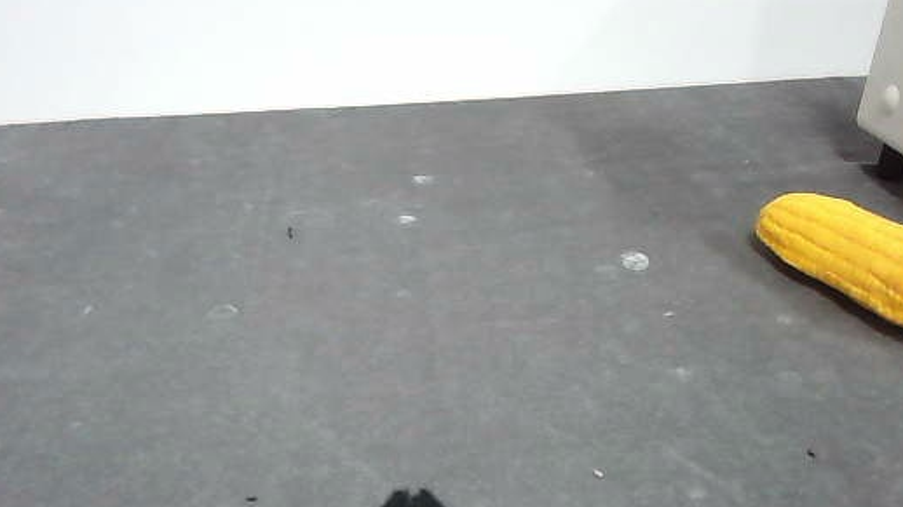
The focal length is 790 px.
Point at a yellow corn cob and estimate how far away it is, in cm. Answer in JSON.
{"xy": [891, 267], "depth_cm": 37.0}
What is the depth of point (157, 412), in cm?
34.9
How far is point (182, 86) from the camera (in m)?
0.71
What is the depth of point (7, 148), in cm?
65.0
